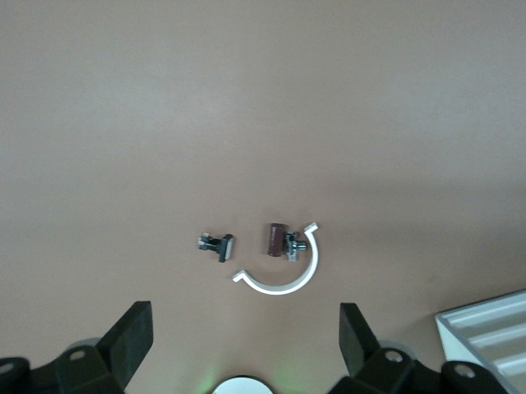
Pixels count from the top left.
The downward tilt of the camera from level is 79 deg.
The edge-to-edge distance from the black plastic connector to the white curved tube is 3.5 centimetres.
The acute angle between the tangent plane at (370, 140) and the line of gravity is 90 deg.
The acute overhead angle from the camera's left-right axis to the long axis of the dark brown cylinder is 90 deg.
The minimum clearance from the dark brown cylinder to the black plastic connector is 6.8 centimetres.
